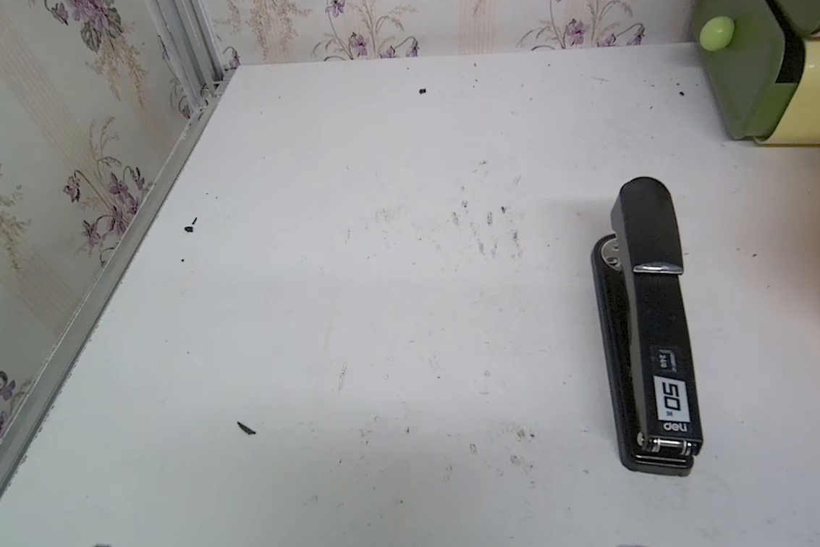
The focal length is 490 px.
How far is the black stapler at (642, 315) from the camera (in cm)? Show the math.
Real span ≈ 14.9 cm
Edges: (628, 182), (660, 473)
Span in the image = √((660 − 628)² + (473 − 182)²) = 293 px
Distance from the camera = focal length × real span ÷ span in the image = 490 × 14.9 ÷ 293 = 24.9 cm
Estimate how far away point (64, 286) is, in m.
0.410
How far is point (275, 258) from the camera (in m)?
0.366
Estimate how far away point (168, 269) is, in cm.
37.4
